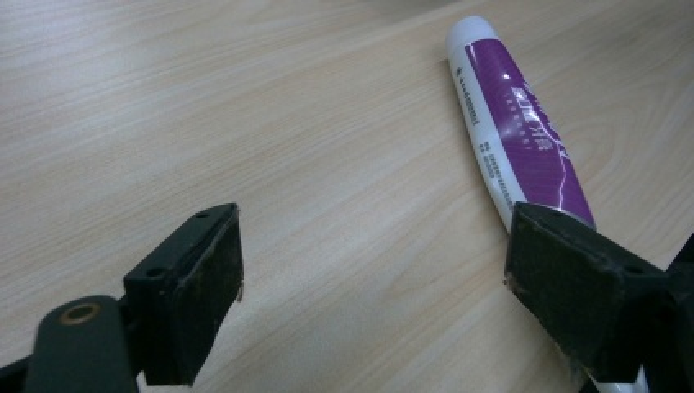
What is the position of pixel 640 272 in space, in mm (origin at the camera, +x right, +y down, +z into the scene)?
(53, 14, 63)

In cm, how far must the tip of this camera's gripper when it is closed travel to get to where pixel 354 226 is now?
3.4

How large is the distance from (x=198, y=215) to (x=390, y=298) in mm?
76

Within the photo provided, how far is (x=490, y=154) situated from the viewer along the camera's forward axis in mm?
163

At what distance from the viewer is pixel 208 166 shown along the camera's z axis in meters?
0.152

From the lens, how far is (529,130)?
0.523 feet

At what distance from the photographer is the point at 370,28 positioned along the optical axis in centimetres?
22.9

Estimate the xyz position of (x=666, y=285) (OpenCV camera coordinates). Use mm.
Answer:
(55, 15, 61)

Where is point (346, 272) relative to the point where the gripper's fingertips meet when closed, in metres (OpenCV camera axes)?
(-0.010, 0.021, 0.022)

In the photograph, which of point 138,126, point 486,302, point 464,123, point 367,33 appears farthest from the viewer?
point 367,33

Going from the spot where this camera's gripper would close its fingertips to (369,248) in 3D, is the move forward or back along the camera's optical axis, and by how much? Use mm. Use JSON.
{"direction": "forward", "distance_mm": 29}

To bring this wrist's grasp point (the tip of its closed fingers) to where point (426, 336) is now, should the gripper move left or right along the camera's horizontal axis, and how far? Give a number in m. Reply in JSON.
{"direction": "right", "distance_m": 0.019}

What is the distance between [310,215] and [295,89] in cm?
7.7

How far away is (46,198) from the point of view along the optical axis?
13.3cm

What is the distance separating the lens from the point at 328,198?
15.2 centimetres

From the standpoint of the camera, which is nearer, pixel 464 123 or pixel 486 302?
pixel 486 302

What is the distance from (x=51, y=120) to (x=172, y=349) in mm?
144

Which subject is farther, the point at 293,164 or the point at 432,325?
the point at 293,164

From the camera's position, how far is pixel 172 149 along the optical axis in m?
0.154

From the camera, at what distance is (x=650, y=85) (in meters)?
0.240

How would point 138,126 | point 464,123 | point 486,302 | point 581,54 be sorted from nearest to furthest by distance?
point 486,302 → point 138,126 → point 464,123 → point 581,54

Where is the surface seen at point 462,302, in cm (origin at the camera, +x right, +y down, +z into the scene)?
(4.4, 4.0, 13.6)

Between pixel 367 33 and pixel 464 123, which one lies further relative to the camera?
pixel 367 33

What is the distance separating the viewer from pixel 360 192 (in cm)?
15.7

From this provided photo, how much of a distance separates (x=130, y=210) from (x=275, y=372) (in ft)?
0.270

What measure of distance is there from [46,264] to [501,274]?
0.168 m

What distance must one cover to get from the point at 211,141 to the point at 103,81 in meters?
0.065
